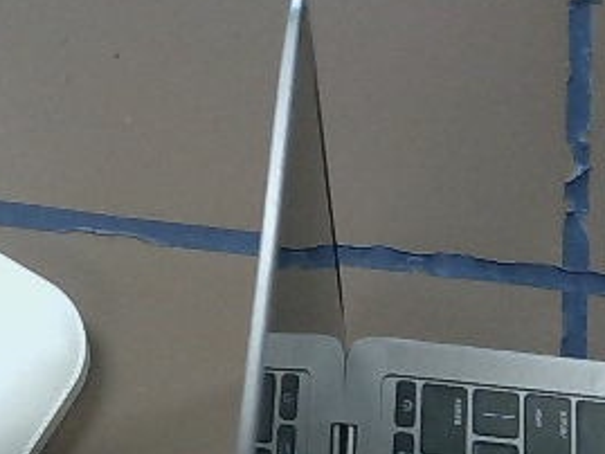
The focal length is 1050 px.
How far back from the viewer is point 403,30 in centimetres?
44.5

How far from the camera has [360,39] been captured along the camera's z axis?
44.1 cm

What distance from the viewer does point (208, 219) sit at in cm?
40.2

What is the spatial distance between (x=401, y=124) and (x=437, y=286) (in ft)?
0.226

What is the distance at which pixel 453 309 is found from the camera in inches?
15.64

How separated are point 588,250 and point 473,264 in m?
0.045

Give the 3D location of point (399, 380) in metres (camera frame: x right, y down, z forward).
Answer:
(0.035, 0.055, 0.377)

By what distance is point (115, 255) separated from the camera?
0.392m

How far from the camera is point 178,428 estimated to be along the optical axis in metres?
0.367

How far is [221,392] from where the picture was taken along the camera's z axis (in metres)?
0.375

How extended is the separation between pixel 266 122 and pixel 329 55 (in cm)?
4.1

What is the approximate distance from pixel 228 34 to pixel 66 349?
152 mm

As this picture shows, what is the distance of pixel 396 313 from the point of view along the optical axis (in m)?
0.394

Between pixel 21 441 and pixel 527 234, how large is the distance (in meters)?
0.206

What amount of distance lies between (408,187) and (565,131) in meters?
0.069

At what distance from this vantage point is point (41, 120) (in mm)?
411

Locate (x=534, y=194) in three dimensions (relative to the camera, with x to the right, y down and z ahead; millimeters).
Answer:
(89, -12, 420)

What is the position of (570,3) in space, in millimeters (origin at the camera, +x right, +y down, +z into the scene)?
(110, -91, 458)
